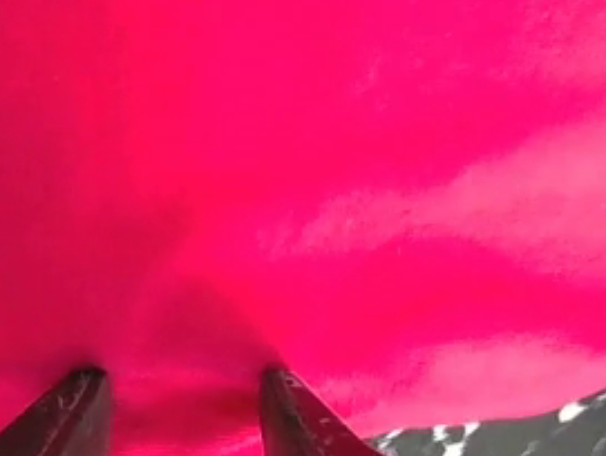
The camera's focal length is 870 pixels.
Question: What's the camera's distance to the magenta cloth at (x=209, y=27)? Measure in cm. Roughly is fine.
Answer: 12 centimeters

Question: In this picture, how far from the camera is the surface at (x=43, y=260)? Measure in cm. Roughly is fine.
Answer: 13 centimeters

Question: what depth is the surface at (x=387, y=88) at
Measure in cm. Roughly is fine.
Answer: 14 centimeters

Question: Calculate the distance from the surface at (x=401, y=50) to the magenta cloth at (x=209, y=27). Measure in cm. Roughly is fine.
Answer: 3 centimeters

